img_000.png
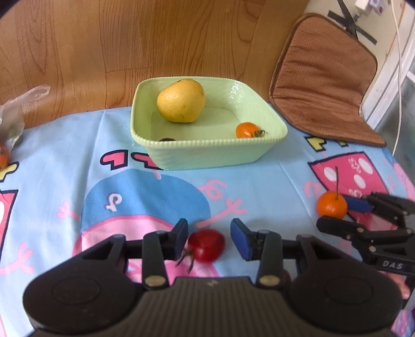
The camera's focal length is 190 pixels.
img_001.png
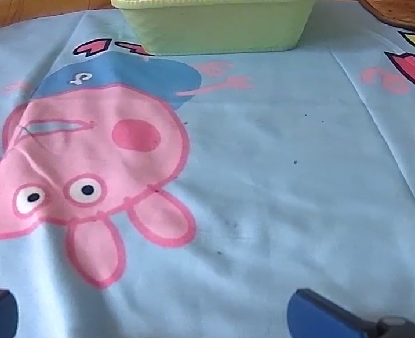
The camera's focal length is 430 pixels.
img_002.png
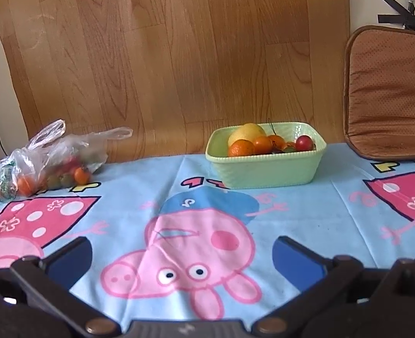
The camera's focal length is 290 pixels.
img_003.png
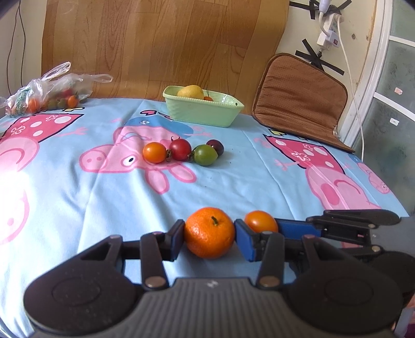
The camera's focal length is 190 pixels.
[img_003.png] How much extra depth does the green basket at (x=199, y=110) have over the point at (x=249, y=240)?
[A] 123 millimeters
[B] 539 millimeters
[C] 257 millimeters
C
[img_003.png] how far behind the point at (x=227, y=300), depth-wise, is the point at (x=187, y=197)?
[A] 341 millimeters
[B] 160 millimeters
B
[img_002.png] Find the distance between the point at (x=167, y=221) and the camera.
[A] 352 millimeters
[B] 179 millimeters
A
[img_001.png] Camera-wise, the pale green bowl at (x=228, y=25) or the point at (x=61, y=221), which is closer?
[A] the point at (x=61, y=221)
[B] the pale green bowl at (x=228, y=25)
A
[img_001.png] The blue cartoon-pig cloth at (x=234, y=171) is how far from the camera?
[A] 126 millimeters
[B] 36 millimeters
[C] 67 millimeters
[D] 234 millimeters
D
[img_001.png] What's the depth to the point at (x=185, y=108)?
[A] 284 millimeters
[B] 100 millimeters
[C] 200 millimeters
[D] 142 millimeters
A
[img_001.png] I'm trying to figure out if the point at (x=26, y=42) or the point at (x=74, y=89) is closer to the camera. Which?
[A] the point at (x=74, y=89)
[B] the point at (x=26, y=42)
A
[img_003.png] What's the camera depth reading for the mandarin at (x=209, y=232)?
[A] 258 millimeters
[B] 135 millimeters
B
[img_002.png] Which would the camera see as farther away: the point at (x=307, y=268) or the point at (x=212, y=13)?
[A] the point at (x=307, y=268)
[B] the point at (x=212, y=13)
B
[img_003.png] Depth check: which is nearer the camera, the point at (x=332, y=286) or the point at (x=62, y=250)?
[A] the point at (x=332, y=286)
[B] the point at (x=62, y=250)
A
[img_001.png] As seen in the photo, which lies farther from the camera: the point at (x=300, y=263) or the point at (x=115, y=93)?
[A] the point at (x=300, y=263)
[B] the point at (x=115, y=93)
B
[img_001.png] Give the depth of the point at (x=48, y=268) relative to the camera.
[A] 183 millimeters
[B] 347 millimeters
A
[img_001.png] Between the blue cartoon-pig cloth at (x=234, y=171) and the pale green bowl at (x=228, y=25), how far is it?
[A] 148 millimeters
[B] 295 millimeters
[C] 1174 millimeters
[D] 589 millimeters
A
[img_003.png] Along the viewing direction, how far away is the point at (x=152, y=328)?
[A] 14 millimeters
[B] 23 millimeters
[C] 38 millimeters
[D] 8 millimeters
C
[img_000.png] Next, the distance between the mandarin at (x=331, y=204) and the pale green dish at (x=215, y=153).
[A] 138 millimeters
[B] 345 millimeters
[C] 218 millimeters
A
